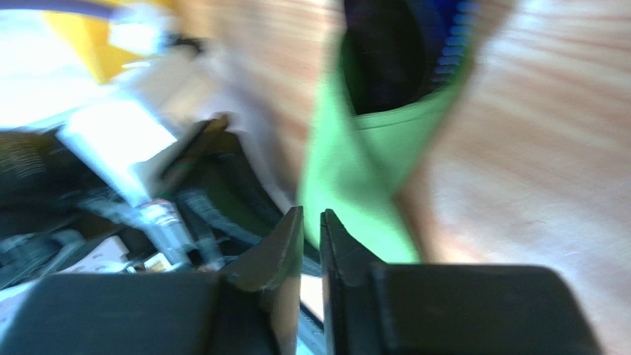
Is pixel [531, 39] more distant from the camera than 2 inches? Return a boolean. true
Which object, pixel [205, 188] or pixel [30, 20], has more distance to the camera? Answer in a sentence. Pixel [30, 20] is the more distant one.
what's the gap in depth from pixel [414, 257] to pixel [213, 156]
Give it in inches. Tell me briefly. 0.9 inches.
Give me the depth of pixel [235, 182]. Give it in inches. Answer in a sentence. Pixel [235, 182] sits about 7.4 inches away.
